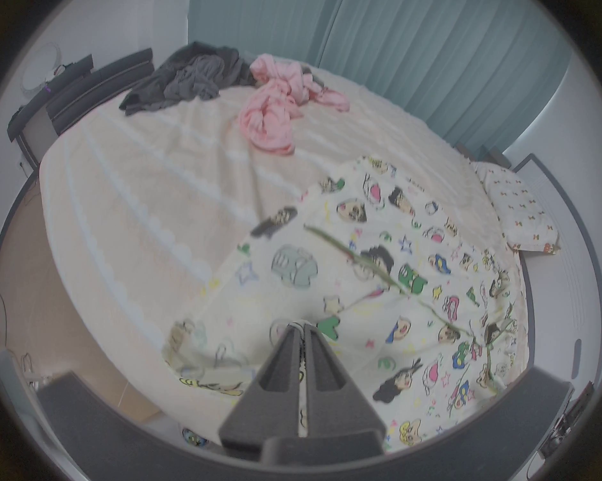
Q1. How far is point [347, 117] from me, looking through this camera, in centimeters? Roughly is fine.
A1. 40 cm

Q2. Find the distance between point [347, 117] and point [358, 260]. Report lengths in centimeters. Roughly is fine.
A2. 44 cm

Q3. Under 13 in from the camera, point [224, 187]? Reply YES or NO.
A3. YES

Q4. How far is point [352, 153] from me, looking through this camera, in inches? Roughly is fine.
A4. 12 in

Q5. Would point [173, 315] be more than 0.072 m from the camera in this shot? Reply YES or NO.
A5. YES

